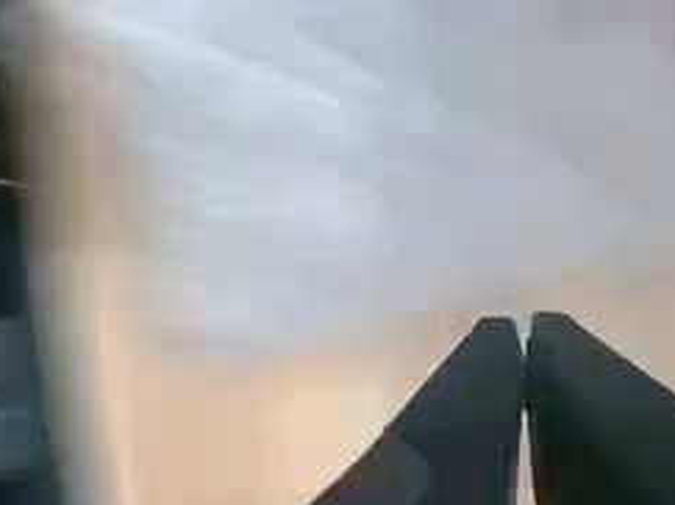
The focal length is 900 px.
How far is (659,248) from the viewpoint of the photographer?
19.8 centimetres

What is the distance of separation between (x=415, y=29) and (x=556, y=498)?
6.47 inches

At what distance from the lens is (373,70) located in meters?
0.234

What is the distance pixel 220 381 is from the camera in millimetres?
240

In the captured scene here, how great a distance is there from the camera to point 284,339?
0.234m

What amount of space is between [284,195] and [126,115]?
0.191 feet

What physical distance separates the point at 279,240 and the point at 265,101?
0.039 metres

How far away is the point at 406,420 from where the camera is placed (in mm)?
77

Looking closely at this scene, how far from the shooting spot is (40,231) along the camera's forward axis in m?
0.271

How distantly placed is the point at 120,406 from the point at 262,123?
0.085m

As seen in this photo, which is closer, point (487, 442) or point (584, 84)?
point (487, 442)

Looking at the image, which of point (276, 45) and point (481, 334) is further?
point (276, 45)

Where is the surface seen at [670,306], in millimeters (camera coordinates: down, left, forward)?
(12, -74, 195)

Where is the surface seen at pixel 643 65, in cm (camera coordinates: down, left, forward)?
(-4.4, -7.2, 20.4)

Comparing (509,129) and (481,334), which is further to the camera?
(509,129)

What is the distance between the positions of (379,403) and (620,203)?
0.075 metres

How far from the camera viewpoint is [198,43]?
25.8cm

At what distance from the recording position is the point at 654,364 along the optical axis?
195mm

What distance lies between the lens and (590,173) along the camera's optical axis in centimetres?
20.7

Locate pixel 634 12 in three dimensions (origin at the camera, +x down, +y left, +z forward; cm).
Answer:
(-5.7, -7.1, 20.6)
